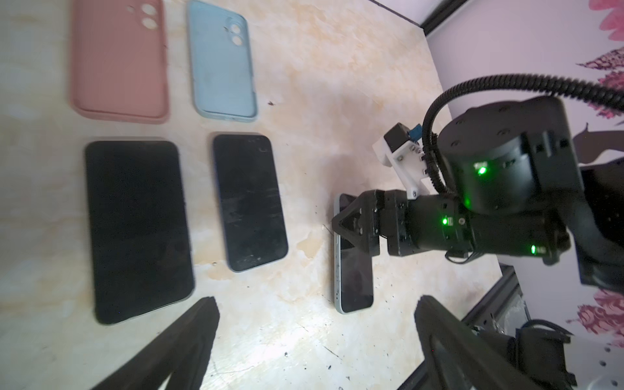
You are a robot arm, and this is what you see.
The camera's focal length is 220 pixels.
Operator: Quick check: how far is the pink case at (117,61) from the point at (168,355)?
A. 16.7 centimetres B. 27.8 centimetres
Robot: B
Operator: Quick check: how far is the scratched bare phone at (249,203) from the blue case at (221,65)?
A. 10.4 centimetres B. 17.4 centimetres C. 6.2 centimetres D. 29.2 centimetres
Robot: B
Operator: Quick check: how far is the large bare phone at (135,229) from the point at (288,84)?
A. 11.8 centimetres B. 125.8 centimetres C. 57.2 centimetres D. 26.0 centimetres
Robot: D
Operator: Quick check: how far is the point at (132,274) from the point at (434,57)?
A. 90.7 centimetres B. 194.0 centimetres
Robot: A
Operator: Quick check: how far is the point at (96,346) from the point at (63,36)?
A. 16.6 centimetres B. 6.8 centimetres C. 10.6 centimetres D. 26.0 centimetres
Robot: D
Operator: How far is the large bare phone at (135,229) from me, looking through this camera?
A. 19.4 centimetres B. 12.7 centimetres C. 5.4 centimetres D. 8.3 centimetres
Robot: A
